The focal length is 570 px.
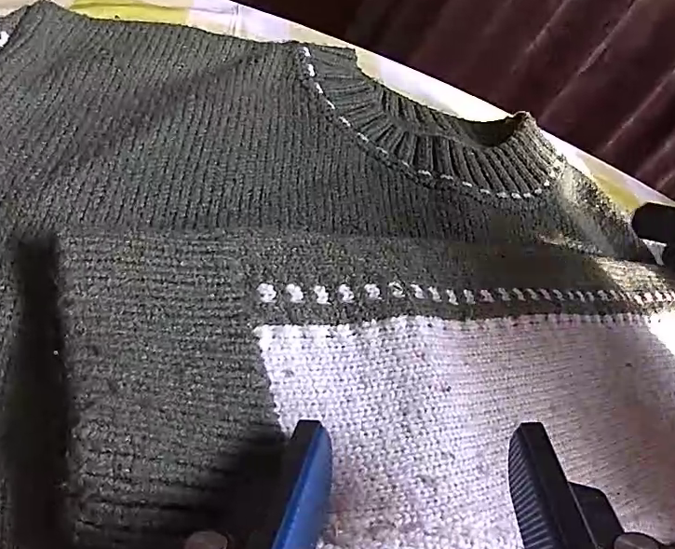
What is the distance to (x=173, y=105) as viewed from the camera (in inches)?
7.16

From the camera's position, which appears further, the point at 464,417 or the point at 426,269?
the point at 426,269

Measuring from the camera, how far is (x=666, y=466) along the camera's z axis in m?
0.172

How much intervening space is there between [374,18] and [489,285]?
1.547 meters

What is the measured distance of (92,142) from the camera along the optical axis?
154mm

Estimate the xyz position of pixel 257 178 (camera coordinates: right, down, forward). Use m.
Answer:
(-0.026, -0.031, 0.182)

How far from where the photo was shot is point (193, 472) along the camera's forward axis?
10.6 cm

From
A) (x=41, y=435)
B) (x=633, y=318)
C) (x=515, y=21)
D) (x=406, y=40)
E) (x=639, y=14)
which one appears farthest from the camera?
(x=406, y=40)

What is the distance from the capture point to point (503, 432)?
0.494 feet

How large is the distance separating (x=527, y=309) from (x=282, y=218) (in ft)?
0.290

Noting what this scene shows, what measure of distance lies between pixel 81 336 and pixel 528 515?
0.095m

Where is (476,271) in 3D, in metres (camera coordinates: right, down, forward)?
(0.047, -0.001, 0.190)

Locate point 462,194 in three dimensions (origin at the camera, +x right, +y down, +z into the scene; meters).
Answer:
(0.052, -0.034, 0.236)

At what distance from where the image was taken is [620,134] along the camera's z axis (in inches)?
26.93

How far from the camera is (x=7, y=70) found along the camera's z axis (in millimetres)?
148

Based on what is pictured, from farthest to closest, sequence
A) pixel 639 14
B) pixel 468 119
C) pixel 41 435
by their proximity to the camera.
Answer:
1. pixel 639 14
2. pixel 468 119
3. pixel 41 435

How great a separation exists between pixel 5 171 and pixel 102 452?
0.082 meters

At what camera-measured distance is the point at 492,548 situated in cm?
12.5

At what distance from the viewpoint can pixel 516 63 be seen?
3.123 feet

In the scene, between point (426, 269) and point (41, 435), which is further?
point (426, 269)

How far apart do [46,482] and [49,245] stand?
58 mm

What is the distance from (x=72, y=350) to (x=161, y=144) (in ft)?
0.262

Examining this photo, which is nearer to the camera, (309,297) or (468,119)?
(309,297)
